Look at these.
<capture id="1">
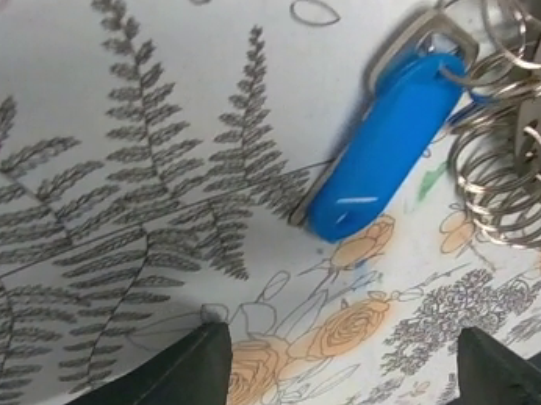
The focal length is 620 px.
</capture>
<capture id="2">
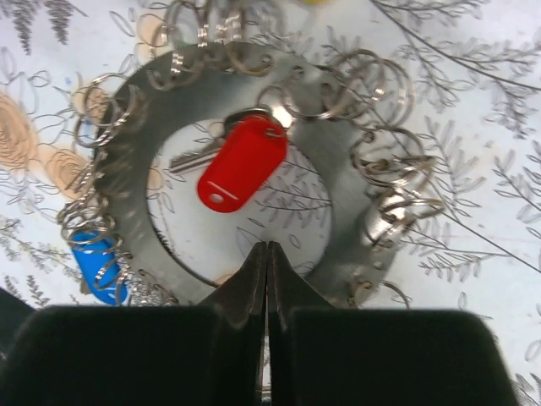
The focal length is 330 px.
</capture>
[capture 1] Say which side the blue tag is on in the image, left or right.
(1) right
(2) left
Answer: (1)
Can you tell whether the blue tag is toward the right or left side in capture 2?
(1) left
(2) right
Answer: (1)
